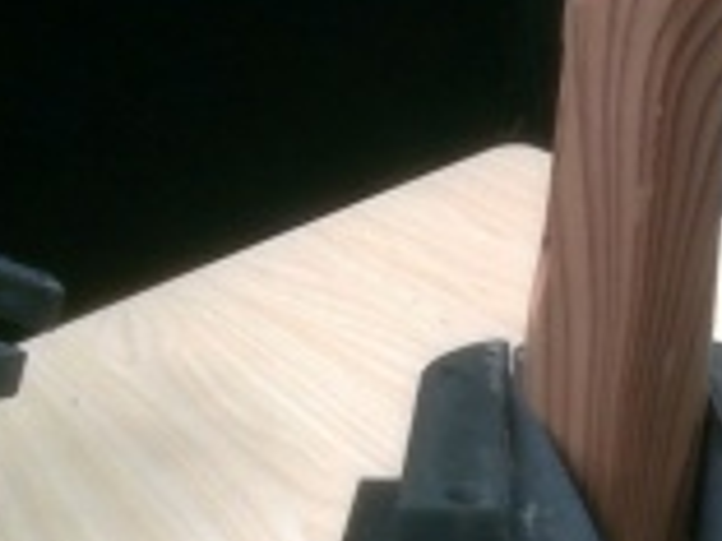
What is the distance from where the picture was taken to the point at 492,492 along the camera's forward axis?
0.075 metres

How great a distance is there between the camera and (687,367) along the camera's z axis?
85 mm

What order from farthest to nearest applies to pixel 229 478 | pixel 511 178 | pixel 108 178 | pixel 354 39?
pixel 354 39 > pixel 108 178 > pixel 511 178 > pixel 229 478

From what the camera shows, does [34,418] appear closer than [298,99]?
Yes

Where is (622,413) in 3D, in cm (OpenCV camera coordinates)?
(2.3, 1.2, 8.5)

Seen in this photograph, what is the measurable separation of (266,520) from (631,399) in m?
0.404

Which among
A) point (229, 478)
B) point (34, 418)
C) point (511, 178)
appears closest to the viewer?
point (229, 478)

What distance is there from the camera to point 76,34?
4.268ft

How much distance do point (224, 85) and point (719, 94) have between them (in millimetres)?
1393

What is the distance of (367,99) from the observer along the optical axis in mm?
1594

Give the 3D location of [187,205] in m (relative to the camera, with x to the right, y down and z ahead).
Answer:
(-0.232, -0.086, 1.447)

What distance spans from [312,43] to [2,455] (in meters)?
1.047

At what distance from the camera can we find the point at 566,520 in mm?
81

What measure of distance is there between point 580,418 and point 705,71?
31mm

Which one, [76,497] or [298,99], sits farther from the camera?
[298,99]

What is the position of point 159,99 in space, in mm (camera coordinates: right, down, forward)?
(-255, -220, 1387)

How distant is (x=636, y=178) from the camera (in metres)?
0.081

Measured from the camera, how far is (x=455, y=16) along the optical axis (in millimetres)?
1663

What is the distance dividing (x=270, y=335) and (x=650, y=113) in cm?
53.9

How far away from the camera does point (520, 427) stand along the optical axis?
0.092 m

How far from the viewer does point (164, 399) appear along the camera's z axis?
1.886 ft

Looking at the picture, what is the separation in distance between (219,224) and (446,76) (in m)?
0.467

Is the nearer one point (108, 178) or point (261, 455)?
point (261, 455)
